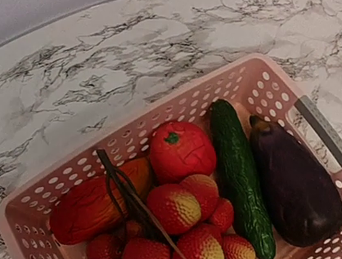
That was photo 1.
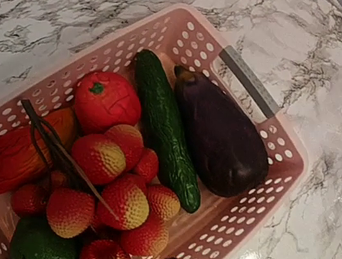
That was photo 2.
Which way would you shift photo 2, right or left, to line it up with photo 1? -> right
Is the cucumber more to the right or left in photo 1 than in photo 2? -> right
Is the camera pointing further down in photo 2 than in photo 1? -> yes
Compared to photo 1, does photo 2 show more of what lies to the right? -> yes
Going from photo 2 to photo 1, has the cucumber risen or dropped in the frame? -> dropped
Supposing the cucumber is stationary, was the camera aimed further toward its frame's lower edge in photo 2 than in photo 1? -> yes
